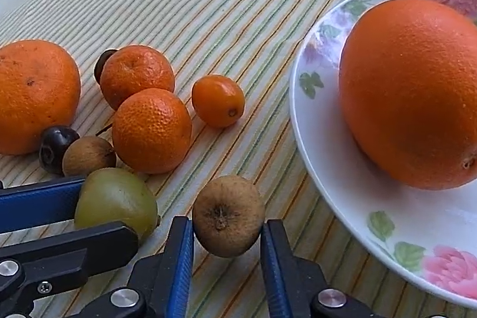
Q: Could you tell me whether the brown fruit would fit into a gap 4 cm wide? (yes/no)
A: yes
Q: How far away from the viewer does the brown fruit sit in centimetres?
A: 11.4 cm
